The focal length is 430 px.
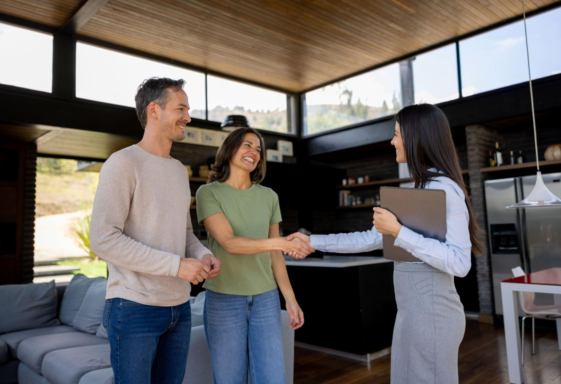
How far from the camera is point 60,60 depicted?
5.03 metres

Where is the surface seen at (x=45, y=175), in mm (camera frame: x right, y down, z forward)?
(-7521, -538, 13602)

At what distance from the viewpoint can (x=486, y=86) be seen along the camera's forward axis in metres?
5.31

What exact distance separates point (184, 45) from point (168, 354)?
15.9 feet

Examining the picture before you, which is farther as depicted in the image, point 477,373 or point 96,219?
point 477,373

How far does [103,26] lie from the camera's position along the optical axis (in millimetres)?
4996

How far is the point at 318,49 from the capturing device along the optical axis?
5.72m

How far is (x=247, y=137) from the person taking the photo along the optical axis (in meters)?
1.86

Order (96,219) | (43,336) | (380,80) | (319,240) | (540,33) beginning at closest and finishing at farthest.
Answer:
1. (96,219)
2. (319,240)
3. (43,336)
4. (540,33)
5. (380,80)

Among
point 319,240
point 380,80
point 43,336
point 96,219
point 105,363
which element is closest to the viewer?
point 96,219

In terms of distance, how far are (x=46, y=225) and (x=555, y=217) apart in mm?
12751

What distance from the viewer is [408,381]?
1.32 metres

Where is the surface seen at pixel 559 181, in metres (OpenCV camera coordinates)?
(3.12, -0.12, 4.75)

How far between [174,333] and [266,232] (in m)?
0.57

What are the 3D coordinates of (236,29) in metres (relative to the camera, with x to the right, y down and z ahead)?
(-0.52, -1.94, 5.07)

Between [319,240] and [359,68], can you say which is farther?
[359,68]

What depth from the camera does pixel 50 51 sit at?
5.01 m

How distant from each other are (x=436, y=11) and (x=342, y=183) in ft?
11.7

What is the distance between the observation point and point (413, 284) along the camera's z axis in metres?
1.34

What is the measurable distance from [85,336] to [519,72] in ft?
17.5

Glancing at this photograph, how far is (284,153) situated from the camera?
23.8 ft

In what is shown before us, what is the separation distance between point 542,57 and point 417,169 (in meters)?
4.59
